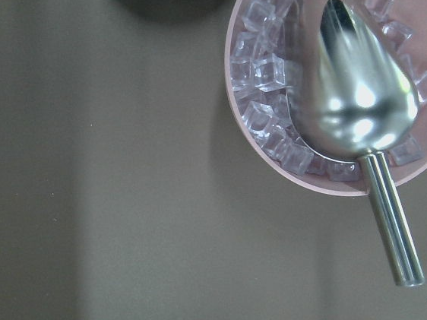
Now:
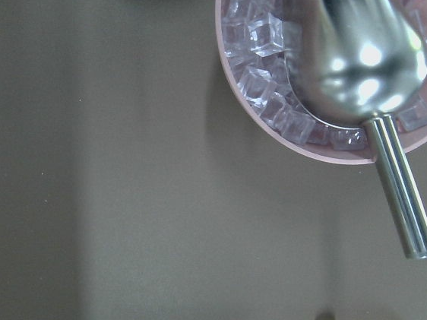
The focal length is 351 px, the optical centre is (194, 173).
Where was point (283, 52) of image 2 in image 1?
[285, 89]
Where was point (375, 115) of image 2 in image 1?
[369, 152]
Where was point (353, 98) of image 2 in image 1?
[349, 135]
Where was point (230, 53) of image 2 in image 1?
[235, 88]
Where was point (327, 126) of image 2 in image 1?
[324, 159]
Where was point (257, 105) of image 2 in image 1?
[259, 137]
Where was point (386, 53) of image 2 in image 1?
[379, 97]
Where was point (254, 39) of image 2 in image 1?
[259, 75]
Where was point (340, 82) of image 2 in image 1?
[337, 120]
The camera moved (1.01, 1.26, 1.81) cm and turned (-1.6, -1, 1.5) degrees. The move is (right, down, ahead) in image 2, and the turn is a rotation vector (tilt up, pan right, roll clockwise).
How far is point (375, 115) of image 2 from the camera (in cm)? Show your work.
In image 1: (369, 152)
Lens distortion: small
Without the rotation = (369, 152) rotated by (1.6, 1, -1.5) degrees = (376, 137)
Parallax in y = 137 - 115 = 22 px
Pixels from centre = 137 - 173 = -36 px
Depth = (focal length × move down - pixels from centre × move ahead) / parallax = (351 × 1.26 - (-36) × 1.81) / 22 = (442.26 - (-65.16)) / 22 = 507.42 / 22 = 23.1 cm
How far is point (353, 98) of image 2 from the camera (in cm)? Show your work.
In image 1: (349, 135)
Lens distortion: small
Without the rotation = (349, 135) rotated by (1.6, 1, -1.5) degrees = (356, 121)
Parallax in y = 121 - 98 = 23 px
Pixels from centre = 121 - 173 = -52 px
Depth = (focal length × move down - pixels from centre × move ahead) / parallax = (351 × 1.26 - (-52) × 1.81) / 23 = (442.26 - (-94.12)) / 23 = 536.38 / 23 = 23.3 cm
